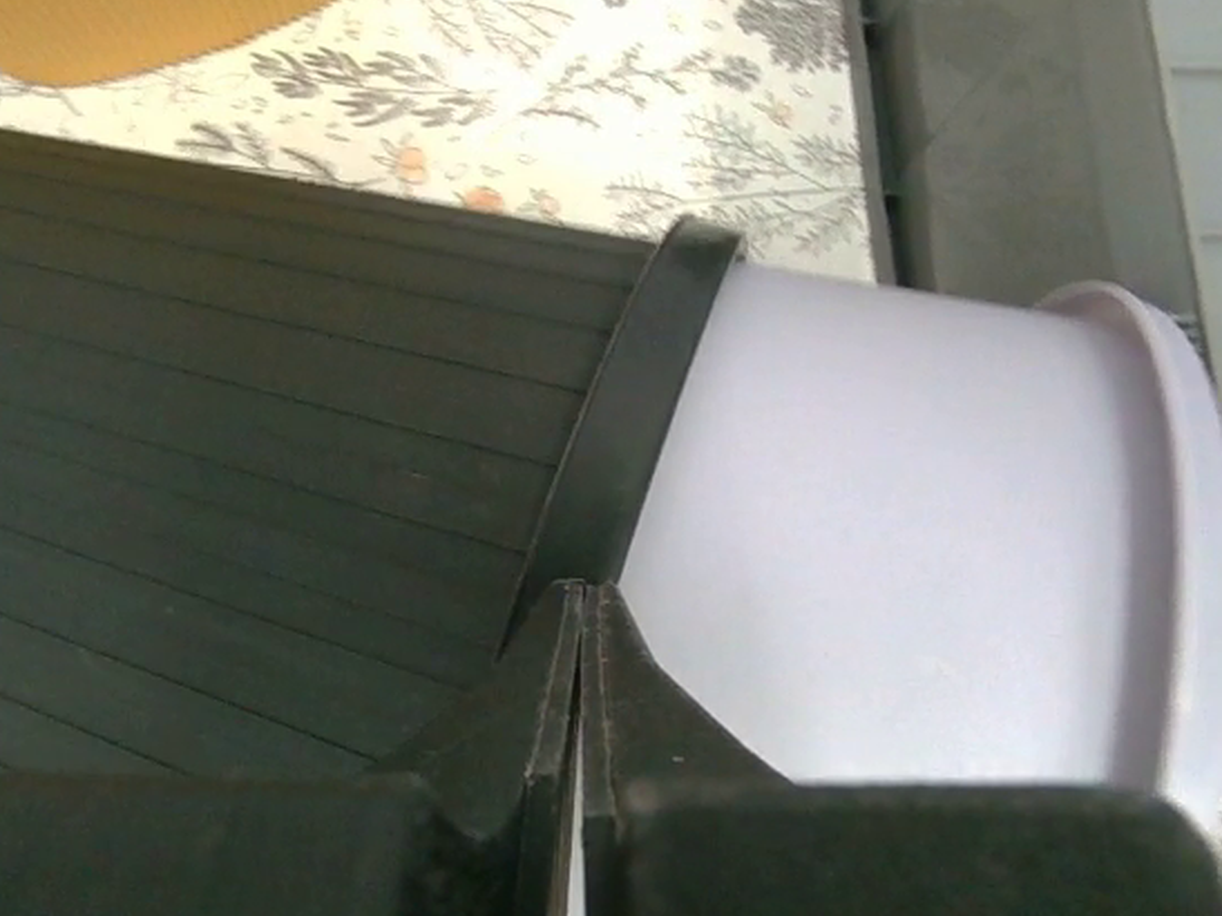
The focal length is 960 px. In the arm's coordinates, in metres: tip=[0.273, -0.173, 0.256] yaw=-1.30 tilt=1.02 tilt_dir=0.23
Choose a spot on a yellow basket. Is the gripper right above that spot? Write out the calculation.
Yellow basket: at (74, 10)
Where the gripper would land: (547, 615)
Gap right in the picture ~ -0.194 m
Gap up in the picture ~ 0.237 m
Picture right, in the arm's axes = (cos(yaw), sin(yaw)) = (cos(-1.30), sin(-1.30)) = (0.267, -0.964)
Picture up, in the arm's axes = (-sin(yaw), cos(yaw)) = (0.964, 0.267)
Move = gap right * picture right + gap up * picture up = -0.194 * (0.267, -0.964) + 0.237 * (0.964, 0.267) = (0.177, 0.250) m
Target = tip + move = (0.273, -0.173) + (0.177, 0.250) = (0.450, 0.077) m
Distance to move = sqrt(0.177**2 + 0.250**2) = 0.306 m
Lined up (within 0.02 m)? 0.306 >= 0.02, so no
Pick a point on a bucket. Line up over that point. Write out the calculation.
Bucket: at (930, 584)
Where the gripper would land: (547, 615)
Gap right in the picture ~ 0.059 m
Gap up in the picture ~ 0.003 m
Picture right, in the arm's axes = (cos(yaw), sin(yaw)) = (cos(-1.30), sin(-1.30)) = (0.267, -0.964)
Picture up, in the arm's axes = (-sin(yaw), cos(yaw)) = (0.964, 0.267)
Move = gap right * picture right + gap up * picture up = 0.059 * (0.267, -0.964) + 0.003 * (0.964, 0.267) = (0.019, -0.056) m
Target = tip + move = (0.273, -0.173) + (0.019, -0.056) = (0.292, -0.229) m
Distance to move = sqrt(0.019**2 + (-0.056)**2) = 0.059 m
Already lined up (within 0.02 m)? 0.059 >= 0.02, so no
